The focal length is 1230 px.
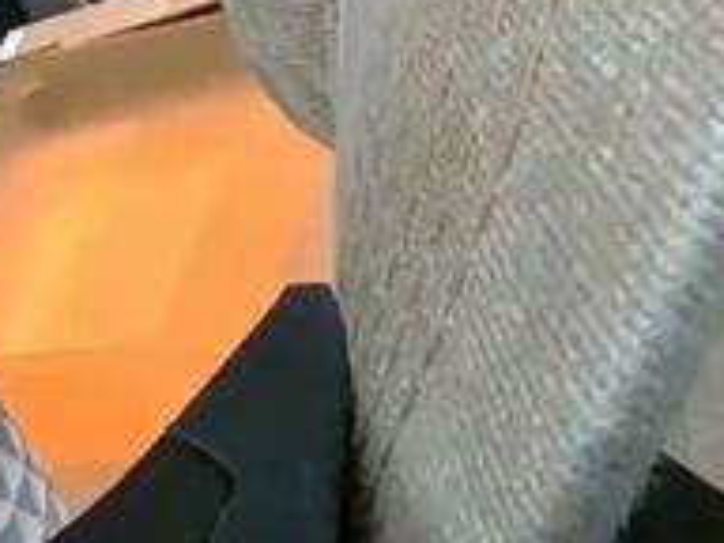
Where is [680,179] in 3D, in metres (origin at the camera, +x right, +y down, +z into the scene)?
(0.016, -0.005, 0.063)

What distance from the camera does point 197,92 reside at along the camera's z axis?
0.728 metres

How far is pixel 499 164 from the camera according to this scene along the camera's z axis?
7.4cm

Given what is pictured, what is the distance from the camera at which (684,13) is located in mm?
63

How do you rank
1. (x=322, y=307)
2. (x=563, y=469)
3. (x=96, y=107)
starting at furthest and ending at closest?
(x=96, y=107)
(x=322, y=307)
(x=563, y=469)

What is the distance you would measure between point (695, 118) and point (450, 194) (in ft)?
0.065

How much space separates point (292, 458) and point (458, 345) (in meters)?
0.012

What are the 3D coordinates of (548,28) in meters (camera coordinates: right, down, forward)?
(0.011, -0.014, 0.071)

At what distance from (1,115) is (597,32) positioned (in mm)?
685

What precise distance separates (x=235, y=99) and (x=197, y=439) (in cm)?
65.2

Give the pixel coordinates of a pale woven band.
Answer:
(586, 35)

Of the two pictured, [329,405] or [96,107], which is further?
[96,107]

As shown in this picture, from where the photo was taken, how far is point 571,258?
68 millimetres

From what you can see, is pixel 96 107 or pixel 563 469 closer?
pixel 563 469

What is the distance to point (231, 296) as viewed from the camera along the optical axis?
57.5 centimetres

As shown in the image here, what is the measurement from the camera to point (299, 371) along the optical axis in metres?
0.084

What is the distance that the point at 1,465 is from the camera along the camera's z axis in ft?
1.286

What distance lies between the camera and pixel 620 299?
0.064 m
